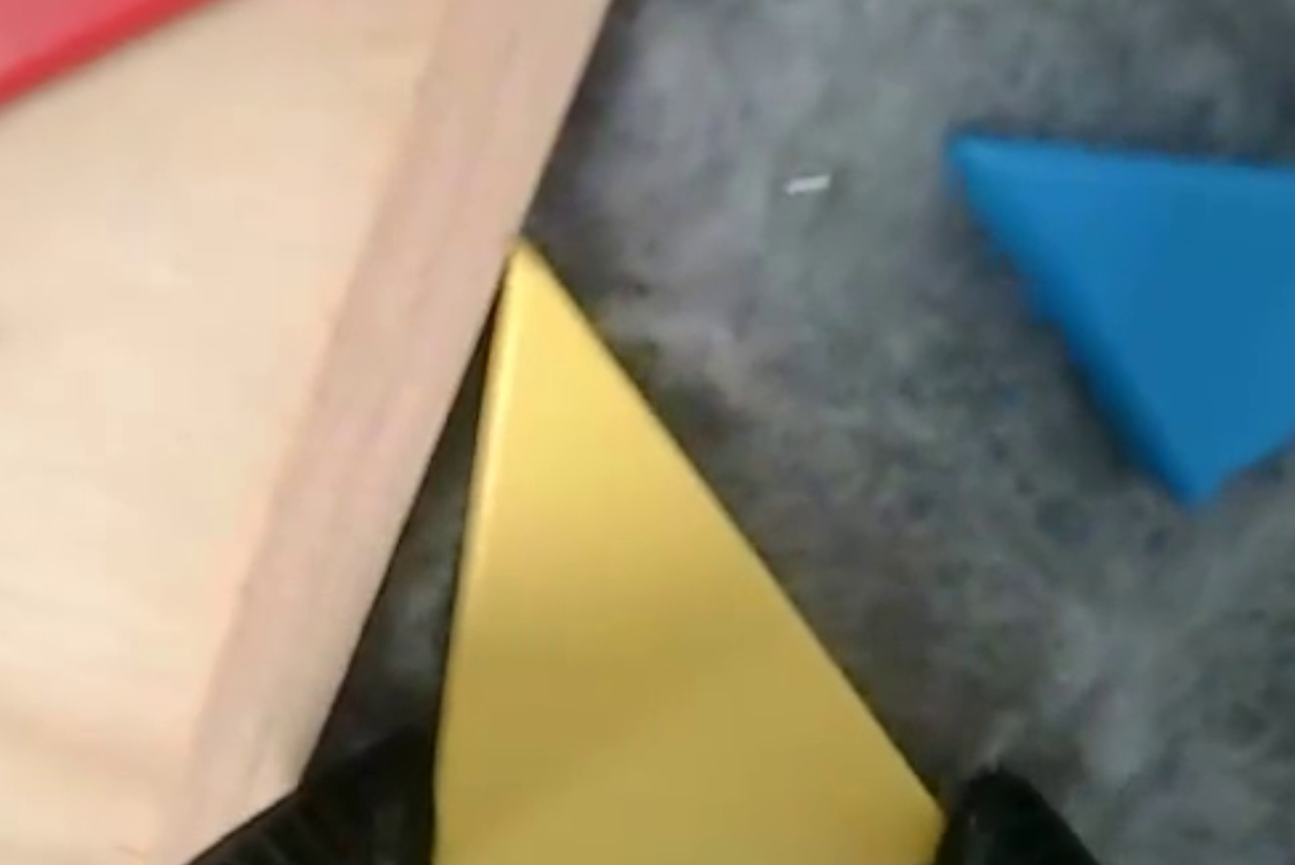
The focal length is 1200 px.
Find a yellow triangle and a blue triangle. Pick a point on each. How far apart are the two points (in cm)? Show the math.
Yellow triangle: at (636, 746), depth: about 10.8 cm
Blue triangle: at (1195, 294), depth: about 8.8 cm
Offset across the image: about 5.3 cm
Depth offset = 10.8 - 8.8 = 2.0 cm
Distance = sqrt(offset across the image^2 + depth offset^2) = sqrt(5.3^2 + 2.0^2) = 5.7 cm
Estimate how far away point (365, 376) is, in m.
0.10
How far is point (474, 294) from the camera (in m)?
0.09
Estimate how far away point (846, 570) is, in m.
0.11
